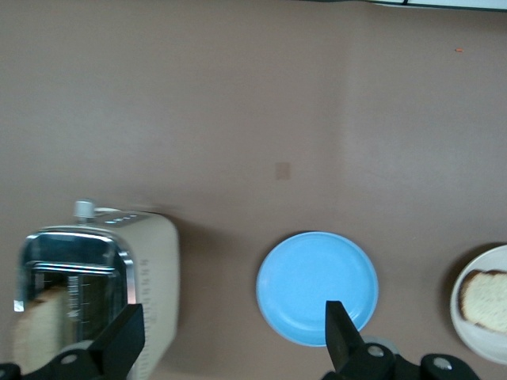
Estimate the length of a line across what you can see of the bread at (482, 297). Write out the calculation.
Real size ≈ 9.4 cm
Edges: (482, 271), (482, 327)
Size in pixels = 327 − 271 = 56 px
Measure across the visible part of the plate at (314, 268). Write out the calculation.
Real size ≈ 20.1 cm
Edges: (262, 311), (371, 263)
Size in pixels = √((371 − 262)² + (311 − 263)²) = 119 px
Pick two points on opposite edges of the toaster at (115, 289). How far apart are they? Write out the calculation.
Real size ≈ 22.7 cm
Edges: (17, 282), (178, 294)
Size in pixels = √((178 − 17)² + (294 − 282)²) = 161 px
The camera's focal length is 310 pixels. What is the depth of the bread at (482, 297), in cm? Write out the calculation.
Depth = focal length × real size ÷ size in pixels = 310 × 9.4 ÷ 56 = 52.0 cm
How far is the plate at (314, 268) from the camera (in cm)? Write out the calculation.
Depth = focal length × real size ÷ size in pixels = 310 × 20.1 ÷ 119 = 52.4 cm
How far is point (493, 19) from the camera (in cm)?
48.2
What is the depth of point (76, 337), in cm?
38.5
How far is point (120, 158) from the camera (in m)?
0.547
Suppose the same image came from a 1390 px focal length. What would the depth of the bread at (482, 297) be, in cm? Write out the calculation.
Depth = focal length × real size ÷ size in pixels = 1390 × 9.4 ÷ 56 = 233.3 cm
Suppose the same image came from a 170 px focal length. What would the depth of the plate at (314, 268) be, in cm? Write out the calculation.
Depth = focal length × real size ÷ size in pixels = 170 × 20.1 ÷ 119 = 28.7 cm
